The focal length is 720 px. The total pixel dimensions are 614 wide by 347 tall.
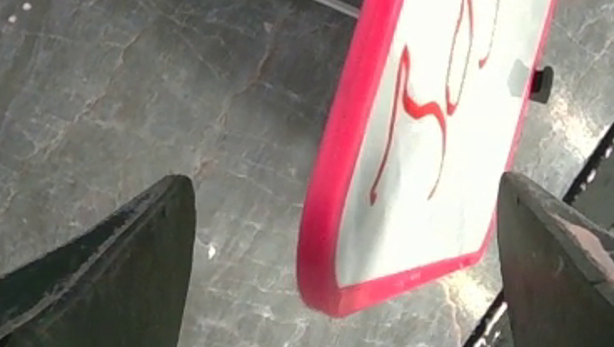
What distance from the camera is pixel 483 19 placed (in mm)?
206

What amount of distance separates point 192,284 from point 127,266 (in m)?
0.23

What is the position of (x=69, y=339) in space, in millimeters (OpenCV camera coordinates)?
(-27, 19, 86)

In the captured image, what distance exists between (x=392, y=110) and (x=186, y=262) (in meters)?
0.05

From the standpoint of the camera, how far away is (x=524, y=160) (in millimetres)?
417

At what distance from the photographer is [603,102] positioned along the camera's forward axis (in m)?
0.44

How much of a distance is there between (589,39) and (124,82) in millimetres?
284

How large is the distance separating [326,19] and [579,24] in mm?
177

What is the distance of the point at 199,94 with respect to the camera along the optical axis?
32.2 centimetres

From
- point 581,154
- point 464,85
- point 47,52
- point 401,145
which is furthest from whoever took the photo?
point 581,154

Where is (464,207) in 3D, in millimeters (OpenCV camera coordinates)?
(60, 13, 273)

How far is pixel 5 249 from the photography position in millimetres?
296

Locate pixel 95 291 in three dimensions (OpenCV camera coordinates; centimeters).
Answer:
(-2.6, 1.4, 9.3)

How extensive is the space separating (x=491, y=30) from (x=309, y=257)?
0.419ft

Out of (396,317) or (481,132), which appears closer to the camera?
(481,132)

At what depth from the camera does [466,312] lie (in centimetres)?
41.5

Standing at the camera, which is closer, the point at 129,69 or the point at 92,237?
the point at 92,237

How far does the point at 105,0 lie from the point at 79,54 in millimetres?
24

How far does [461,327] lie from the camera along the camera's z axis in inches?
16.34

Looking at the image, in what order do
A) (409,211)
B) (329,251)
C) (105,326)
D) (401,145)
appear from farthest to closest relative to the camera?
(409,211), (401,145), (329,251), (105,326)

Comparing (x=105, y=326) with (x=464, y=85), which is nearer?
(x=105, y=326)

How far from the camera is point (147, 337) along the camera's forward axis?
0.382ft

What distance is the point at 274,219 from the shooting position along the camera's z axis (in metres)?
0.35
